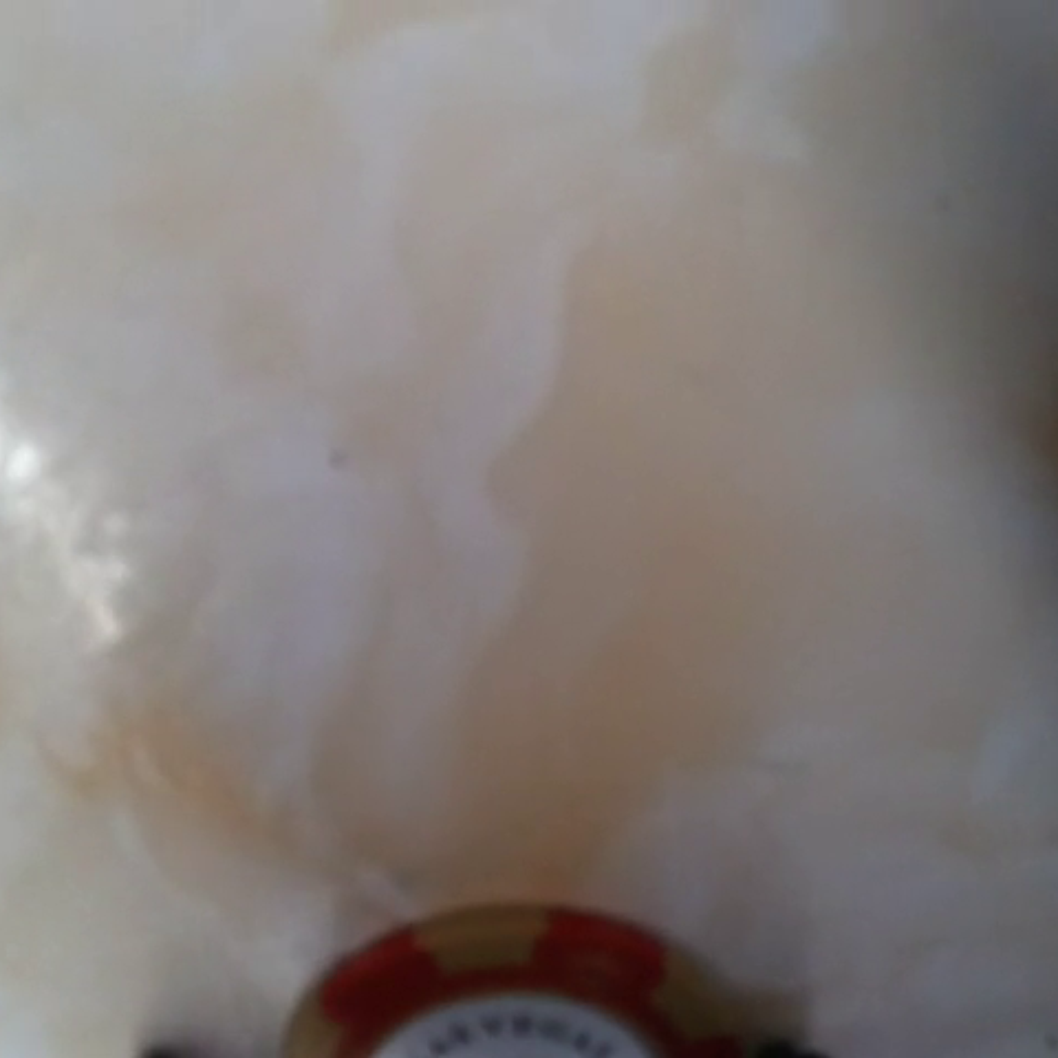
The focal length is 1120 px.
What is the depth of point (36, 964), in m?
0.09
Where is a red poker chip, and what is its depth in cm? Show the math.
Pixel: (488, 981)
Opposite edges: (320, 981), (704, 981)
Apparent size = 704 - 320 = 384 px
True size: about 3.2 cm
Depth = focal length * true size / apparent size = 1120 * 3.2 / 384 = 9.3 cm
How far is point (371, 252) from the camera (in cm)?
7.1
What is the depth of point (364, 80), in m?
0.07
